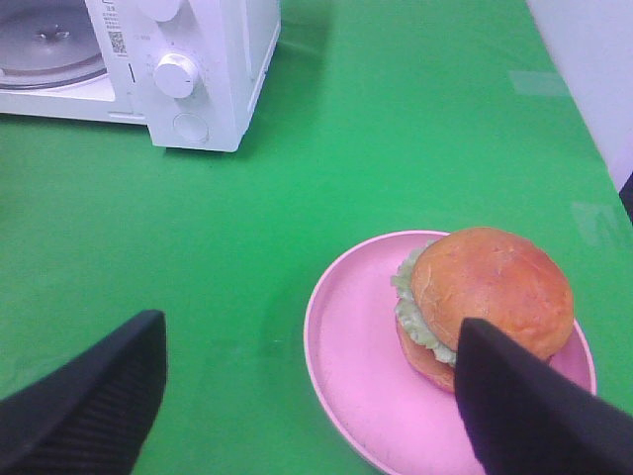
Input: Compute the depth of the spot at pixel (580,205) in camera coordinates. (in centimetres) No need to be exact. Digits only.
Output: 49
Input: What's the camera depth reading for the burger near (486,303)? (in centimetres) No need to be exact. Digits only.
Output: 31
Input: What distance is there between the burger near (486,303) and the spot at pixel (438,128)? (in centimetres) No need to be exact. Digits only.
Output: 31
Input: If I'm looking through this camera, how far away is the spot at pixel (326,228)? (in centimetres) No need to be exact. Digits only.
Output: 47
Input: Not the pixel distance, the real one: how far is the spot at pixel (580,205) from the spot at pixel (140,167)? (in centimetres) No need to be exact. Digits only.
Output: 45
